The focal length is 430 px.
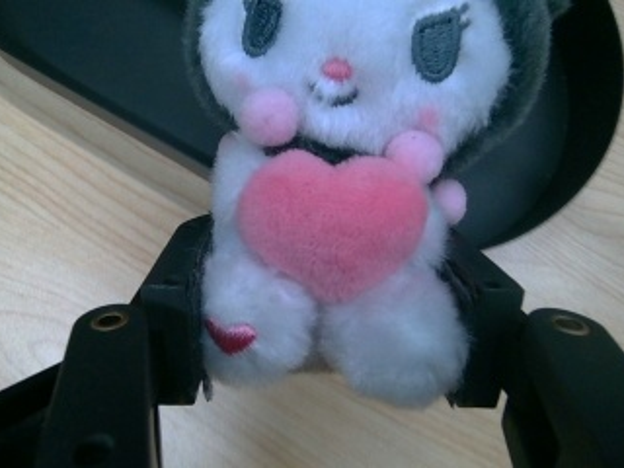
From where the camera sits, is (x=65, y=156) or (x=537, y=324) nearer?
(x=537, y=324)

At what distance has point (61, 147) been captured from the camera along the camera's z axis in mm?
174

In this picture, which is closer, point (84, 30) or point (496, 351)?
point (496, 351)

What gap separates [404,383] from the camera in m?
0.066

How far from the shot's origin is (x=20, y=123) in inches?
6.89

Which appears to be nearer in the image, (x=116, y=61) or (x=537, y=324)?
(x=537, y=324)

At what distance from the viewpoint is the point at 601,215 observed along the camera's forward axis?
18.6 cm

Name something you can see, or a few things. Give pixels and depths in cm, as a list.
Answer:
- small white plush toy [334, 195]: 6.1 cm

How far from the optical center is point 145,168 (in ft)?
0.575

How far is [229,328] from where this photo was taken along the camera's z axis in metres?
0.068

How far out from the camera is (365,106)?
0.210 ft

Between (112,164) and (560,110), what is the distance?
0.636ft

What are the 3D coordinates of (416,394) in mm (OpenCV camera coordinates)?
(16, 25, 67)

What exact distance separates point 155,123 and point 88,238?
0.056 meters

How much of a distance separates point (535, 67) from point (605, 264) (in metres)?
0.145

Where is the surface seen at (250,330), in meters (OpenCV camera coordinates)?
(-0.010, 0.015, 0.066)

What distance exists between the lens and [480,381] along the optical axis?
0.079m
